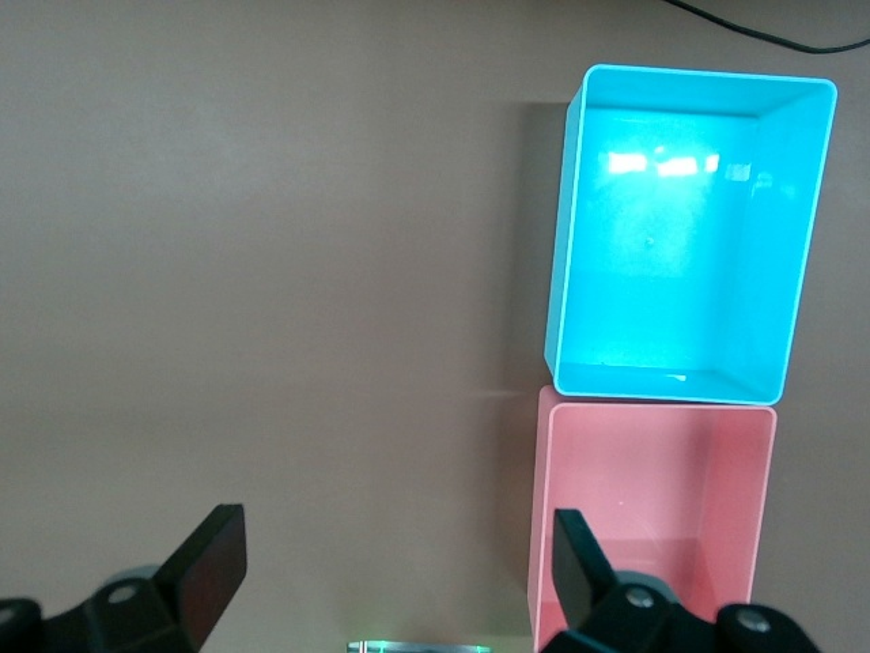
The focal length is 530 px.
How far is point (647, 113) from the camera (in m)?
0.593
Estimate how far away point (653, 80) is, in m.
0.509
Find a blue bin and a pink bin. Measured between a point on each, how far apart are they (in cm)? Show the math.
Blue bin: pixel (693, 169), depth: about 60.4 cm
Pink bin: pixel (666, 479), depth: about 66.7 cm
Offset in the image plane: about 37.6 cm
Depth offset = 66.7 - 60.4 = 6.3 cm
Total distance = sqrt(offset in the image plane^2 + depth offset^2) = sqrt(37.6^2 + 6.3^2) = 38.1 cm
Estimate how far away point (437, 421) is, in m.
0.651
